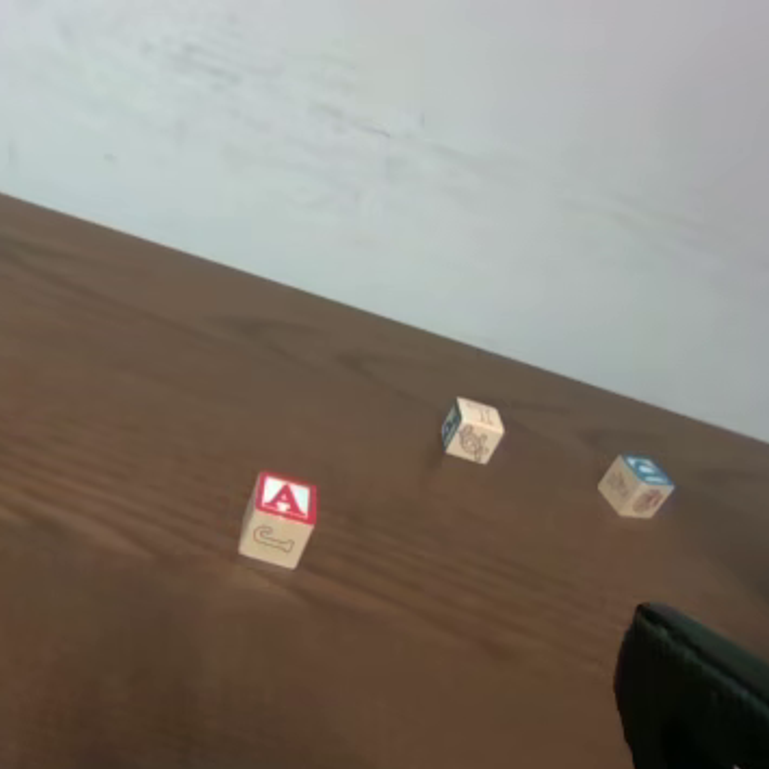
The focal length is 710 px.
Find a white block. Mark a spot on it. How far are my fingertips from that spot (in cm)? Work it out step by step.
Where the fingertips would meet: pixel (285, 638), depth ≈ 9.5 cm
White block: pixel (635, 486), depth ≈ 46.4 cm
Ahead = object depth - fingertip depth = 46.4 - 9.5 = 36.9 cm
Right of the fingertips ≈ 22.8 cm
Down from the fingertips ≈ 3.0 cm
Distance = √(ahead² + right² + down²) = √(36.9² + 22.8² + 3.0²) = 43.5 cm
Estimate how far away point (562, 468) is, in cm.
50.2
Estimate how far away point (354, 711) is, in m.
0.286
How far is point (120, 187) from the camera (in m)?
0.615
